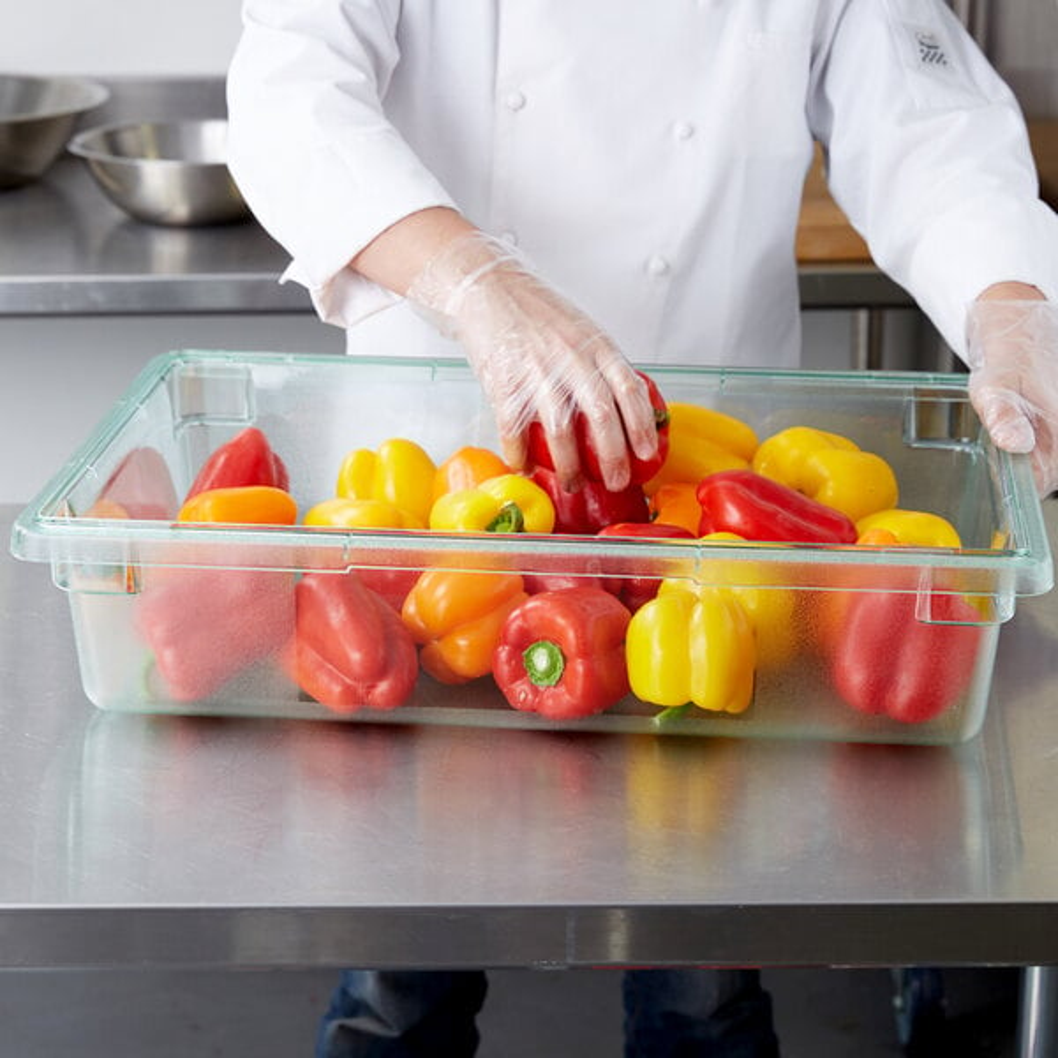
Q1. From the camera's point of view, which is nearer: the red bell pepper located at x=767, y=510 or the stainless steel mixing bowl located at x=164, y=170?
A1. red bell pepper

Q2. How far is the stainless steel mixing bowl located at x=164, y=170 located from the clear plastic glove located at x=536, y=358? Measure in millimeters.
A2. 1274

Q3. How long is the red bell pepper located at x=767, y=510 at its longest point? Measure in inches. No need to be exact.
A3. 4

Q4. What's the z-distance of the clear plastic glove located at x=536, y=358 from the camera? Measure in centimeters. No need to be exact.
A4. 165

